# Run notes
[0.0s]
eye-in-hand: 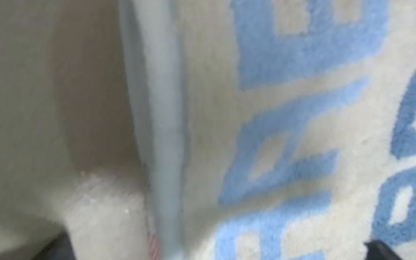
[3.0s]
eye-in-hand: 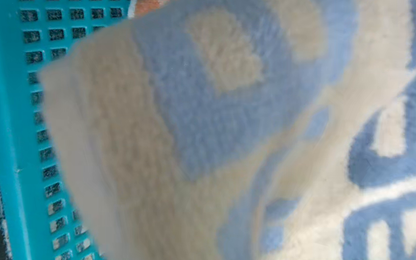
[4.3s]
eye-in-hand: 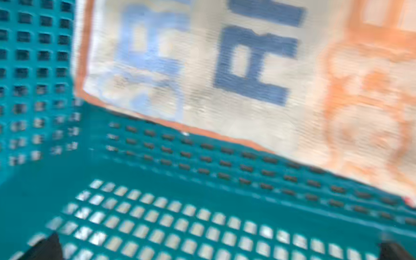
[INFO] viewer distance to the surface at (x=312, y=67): 16.5 centimetres
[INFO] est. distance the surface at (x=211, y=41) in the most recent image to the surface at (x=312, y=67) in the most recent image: 5.7 centimetres
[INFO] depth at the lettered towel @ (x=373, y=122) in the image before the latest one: 9.6 centimetres
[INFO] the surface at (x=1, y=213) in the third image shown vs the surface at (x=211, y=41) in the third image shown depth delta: 3.2 centimetres
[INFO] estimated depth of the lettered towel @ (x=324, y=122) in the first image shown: 9.2 centimetres
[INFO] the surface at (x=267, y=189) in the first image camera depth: 9.9 centimetres
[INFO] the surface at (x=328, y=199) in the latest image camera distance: 21.9 centimetres
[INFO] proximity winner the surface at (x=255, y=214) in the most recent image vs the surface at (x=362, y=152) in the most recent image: the surface at (x=362, y=152) in the most recent image
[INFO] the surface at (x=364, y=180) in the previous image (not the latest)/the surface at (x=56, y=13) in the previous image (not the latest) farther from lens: the surface at (x=56, y=13) in the previous image (not the latest)
